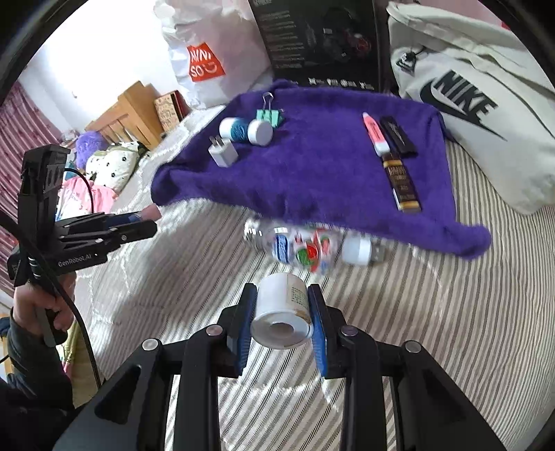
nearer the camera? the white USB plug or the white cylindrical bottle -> The white cylindrical bottle is nearer the lens.
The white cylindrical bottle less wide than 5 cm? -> Yes.
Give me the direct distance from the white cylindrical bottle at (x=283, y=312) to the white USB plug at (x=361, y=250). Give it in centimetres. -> Estimated: 9.5 cm.
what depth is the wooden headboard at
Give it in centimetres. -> Approximately 64.9 cm.
